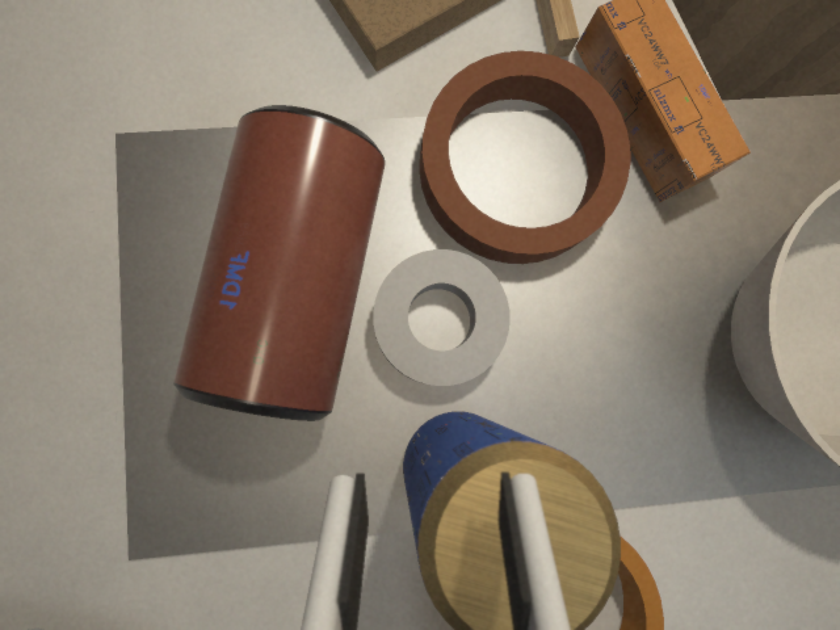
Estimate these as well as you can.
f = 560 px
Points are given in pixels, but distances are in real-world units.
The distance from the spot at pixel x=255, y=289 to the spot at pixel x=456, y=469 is 4.3 inches.
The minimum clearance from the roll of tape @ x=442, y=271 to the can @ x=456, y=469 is 0.5 inches.
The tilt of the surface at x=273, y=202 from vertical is 85 degrees.
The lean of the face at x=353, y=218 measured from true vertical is 35 degrees.
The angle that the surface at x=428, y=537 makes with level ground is 45 degrees.
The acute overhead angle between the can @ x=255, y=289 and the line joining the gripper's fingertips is 78 degrees.
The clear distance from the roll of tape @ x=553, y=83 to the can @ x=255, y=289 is 0.8 inches.
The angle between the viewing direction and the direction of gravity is 7 degrees.
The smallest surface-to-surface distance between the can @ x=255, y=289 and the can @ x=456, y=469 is 1.5 inches.
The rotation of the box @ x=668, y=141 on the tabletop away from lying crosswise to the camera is 63 degrees.
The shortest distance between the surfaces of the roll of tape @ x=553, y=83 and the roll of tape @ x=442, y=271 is 0.3 inches.
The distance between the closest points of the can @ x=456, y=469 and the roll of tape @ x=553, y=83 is 3.1 inches.
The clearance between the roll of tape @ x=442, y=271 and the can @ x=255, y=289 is 0.4 inches.
